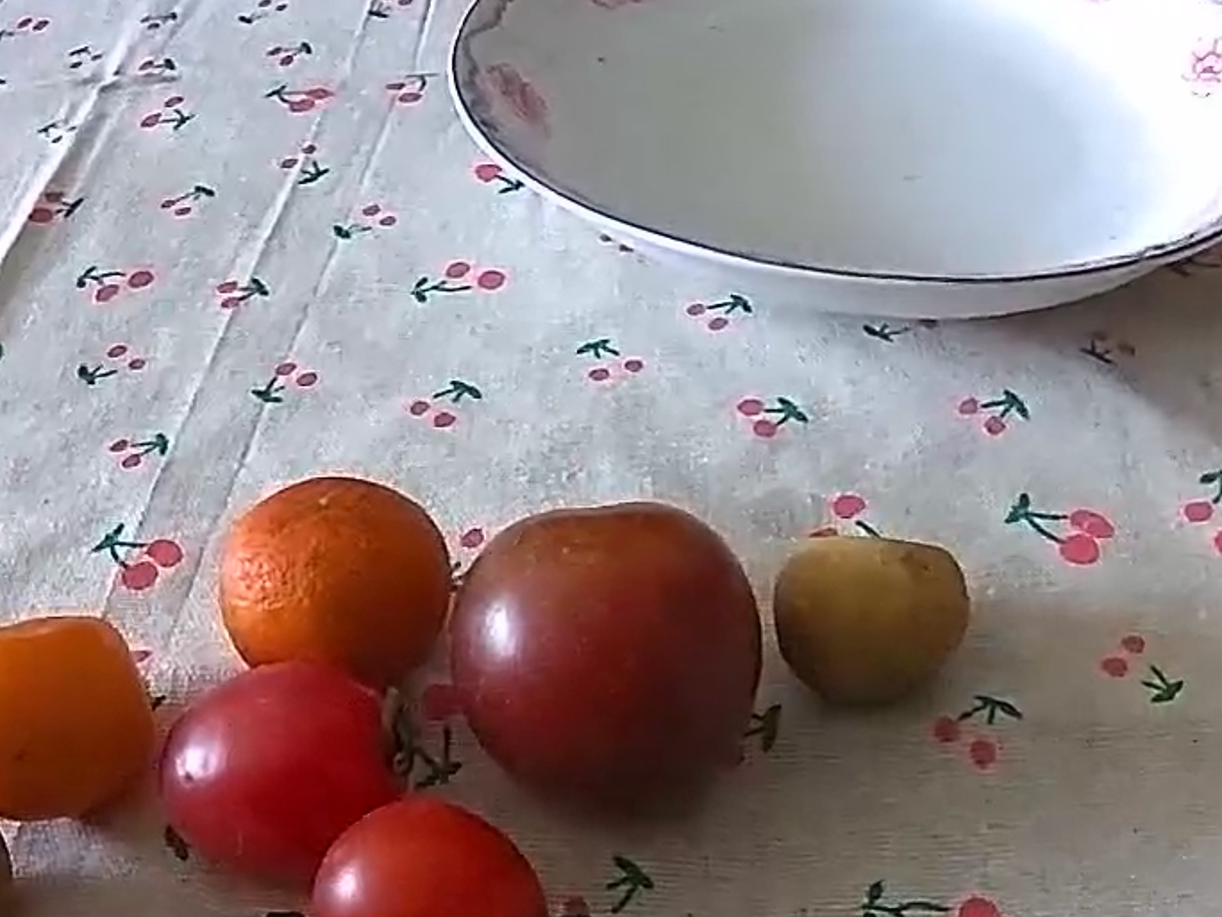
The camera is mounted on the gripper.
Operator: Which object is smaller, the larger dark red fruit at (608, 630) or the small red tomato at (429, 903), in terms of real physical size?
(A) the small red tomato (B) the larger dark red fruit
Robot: A
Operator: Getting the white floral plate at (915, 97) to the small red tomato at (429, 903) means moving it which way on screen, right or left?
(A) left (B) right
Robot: A
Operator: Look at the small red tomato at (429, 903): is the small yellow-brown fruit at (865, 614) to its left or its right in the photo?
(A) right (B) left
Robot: A
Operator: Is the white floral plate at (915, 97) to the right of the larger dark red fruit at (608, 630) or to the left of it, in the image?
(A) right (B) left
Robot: A
